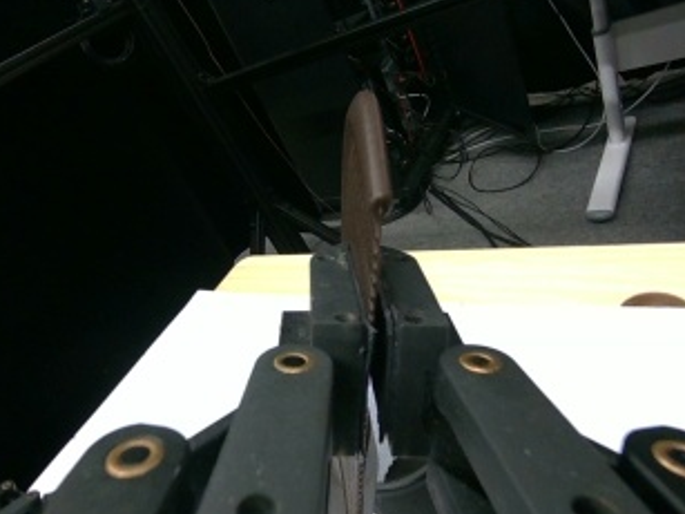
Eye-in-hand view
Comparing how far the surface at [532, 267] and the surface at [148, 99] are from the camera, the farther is the surface at [148, 99].
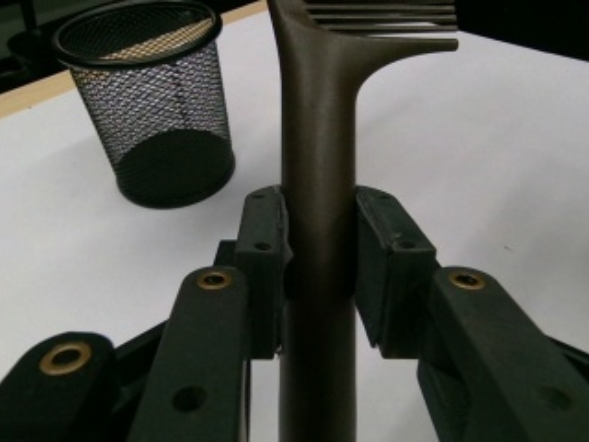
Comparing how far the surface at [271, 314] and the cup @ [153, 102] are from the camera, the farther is the cup @ [153, 102].
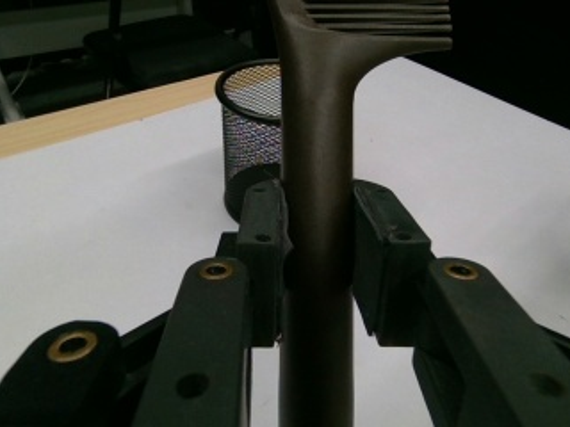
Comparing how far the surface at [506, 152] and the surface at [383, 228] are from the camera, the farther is the surface at [506, 152].
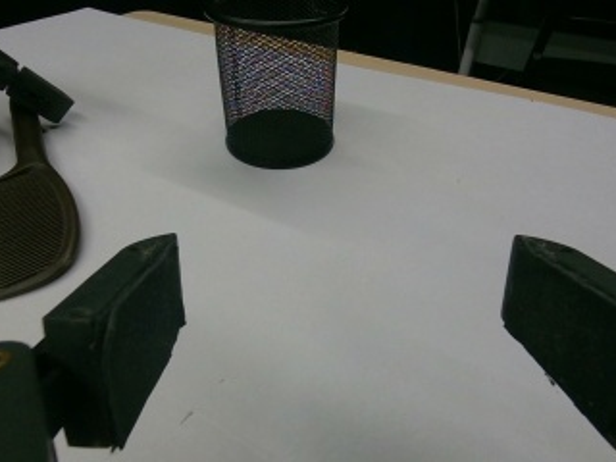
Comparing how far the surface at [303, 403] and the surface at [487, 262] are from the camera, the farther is the surface at [487, 262].
